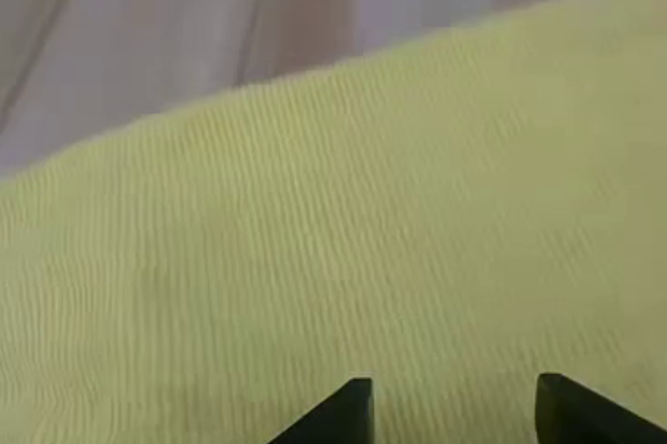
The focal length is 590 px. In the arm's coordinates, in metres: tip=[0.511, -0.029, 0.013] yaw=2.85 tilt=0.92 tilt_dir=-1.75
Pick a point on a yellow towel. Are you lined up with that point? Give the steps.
Yellow towel: pixel (452, 313)
Spot straight below the gripper: (455, 420)
Error right in the image ≈ 0.001 m
Error up in the image ≈ 0.024 m
Image right, in the arm's axes = (cos(yaw), sin(yaw)) = (cos(2.85), sin(2.85)) = (-0.958, 0.287)
Image up, in the arm's axes = (-sin(yaw), cos(yaw)) = (-0.287, -0.958)
Move = error right × image right + error up × image up = 0.001 × (-0.958, 0.287) + 0.024 × (-0.287, -0.958) = (-0.008, -0.023) m
New position = tip + move = (0.511, -0.029) + (-0.008, -0.023) = (0.503, -0.052) m
Distance to move = √((-0.008)² + (-0.023)²) = 0.024 m
Lined up (within 0.02 m)? 0.024 ≥ 0.02, so no
